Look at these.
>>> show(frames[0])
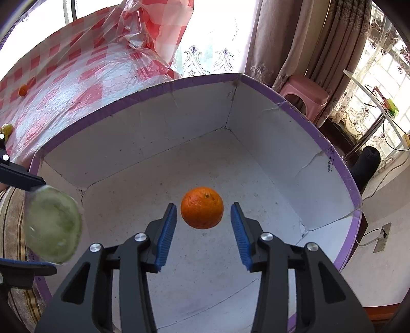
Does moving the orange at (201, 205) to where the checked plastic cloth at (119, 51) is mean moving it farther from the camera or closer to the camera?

farther

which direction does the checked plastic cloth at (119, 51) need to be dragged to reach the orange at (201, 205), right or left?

right

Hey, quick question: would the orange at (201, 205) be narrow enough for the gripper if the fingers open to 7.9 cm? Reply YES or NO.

YES

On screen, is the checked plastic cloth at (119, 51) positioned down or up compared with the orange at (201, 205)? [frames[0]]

up

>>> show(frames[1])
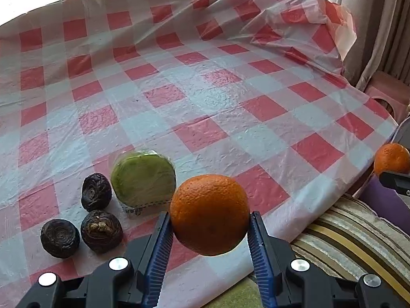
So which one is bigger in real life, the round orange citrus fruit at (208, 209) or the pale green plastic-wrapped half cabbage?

pale green plastic-wrapped half cabbage

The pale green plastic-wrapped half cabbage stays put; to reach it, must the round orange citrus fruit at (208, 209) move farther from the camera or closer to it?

farther

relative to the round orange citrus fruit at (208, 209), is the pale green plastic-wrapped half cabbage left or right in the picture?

left

